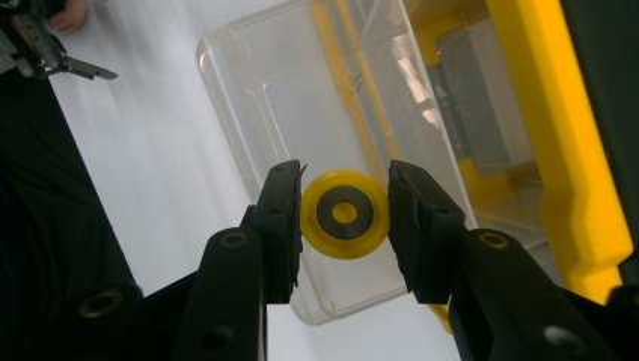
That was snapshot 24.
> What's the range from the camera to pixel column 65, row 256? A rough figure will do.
Roughly 44 cm.
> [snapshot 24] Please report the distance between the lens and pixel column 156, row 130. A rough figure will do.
Its depth is about 40 cm.
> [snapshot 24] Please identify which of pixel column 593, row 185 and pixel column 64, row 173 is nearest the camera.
I'd say pixel column 593, row 185.
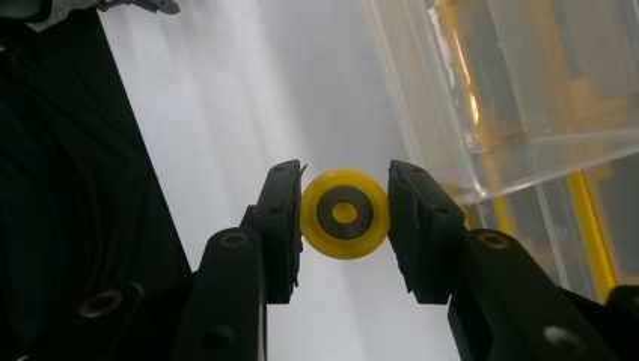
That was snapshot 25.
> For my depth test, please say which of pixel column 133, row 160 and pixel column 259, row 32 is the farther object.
The farther one is pixel column 133, row 160.
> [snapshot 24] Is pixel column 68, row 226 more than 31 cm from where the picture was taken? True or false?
true
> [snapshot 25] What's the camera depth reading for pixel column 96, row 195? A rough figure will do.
I'd say 44 cm.
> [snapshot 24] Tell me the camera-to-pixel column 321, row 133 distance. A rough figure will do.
I'd estimate 37 cm.
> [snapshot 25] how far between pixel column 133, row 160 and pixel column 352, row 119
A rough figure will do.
roughly 30 cm
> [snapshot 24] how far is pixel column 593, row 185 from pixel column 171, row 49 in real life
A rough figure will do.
It's about 42 cm.
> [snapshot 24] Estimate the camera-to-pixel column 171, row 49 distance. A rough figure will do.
39 cm, roughly.
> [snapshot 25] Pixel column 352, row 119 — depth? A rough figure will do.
I'd estimate 39 cm.
